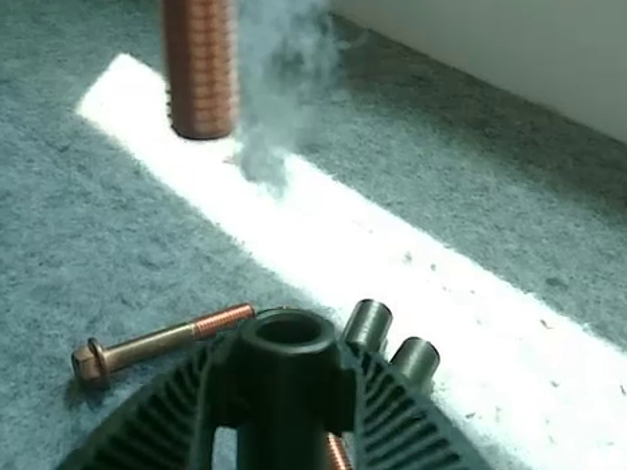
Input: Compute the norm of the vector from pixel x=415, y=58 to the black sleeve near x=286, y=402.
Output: ~423mm
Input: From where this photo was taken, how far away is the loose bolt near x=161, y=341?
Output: ~243mm
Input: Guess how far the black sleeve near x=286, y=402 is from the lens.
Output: ~113mm
